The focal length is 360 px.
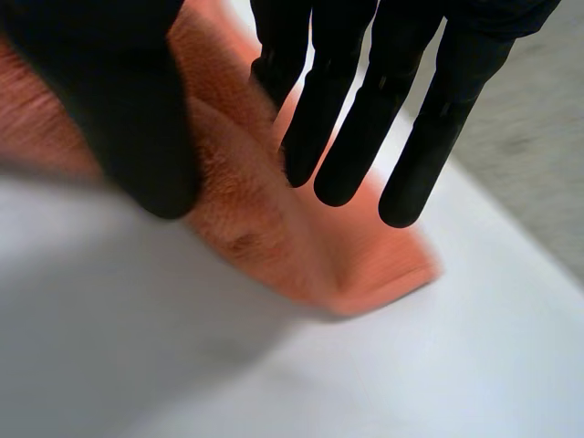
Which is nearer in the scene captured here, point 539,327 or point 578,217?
point 539,327

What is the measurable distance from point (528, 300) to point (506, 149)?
27.3 centimetres

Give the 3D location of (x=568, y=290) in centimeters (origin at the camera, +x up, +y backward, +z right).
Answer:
(-8.8, -42.0, 33.1)

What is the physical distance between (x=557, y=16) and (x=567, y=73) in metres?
0.070

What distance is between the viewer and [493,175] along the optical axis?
51.1cm

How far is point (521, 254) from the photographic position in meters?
0.398

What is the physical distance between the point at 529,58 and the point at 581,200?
7.69 inches

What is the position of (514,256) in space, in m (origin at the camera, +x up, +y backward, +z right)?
(-0.043, -0.371, 0.235)

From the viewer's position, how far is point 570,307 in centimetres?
37.0

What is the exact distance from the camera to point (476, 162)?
0.520 metres

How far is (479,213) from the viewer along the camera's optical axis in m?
0.409

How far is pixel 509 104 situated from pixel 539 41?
0.080 m

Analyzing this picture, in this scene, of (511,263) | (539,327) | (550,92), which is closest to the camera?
(539,327)

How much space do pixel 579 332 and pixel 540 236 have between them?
19.7 centimetres

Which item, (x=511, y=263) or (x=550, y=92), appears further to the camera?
(x=550, y=92)

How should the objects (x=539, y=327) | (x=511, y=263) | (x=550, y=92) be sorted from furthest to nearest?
(x=550, y=92) → (x=511, y=263) → (x=539, y=327)

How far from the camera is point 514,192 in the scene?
499mm

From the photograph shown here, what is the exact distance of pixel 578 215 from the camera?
0.463 meters

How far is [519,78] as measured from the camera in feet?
1.554

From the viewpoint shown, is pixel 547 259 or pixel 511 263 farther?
pixel 547 259

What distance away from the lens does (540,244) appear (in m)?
0.491

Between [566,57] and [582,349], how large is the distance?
354mm

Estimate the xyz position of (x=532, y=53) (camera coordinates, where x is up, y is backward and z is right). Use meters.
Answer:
(0.211, -0.461, 0.316)
